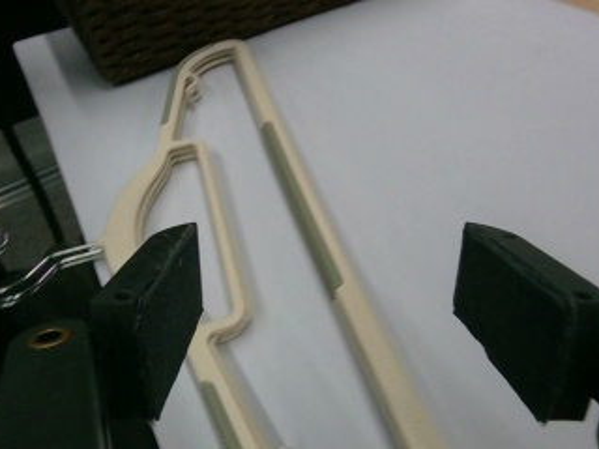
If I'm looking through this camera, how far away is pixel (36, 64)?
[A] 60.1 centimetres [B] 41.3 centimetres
[B] 41.3 centimetres
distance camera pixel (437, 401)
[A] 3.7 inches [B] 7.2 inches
[B] 7.2 inches
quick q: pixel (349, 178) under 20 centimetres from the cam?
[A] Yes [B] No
[B] No
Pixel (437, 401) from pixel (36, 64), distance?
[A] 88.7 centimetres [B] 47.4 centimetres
[B] 47.4 centimetres
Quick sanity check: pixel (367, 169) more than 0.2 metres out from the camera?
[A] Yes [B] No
[A] Yes
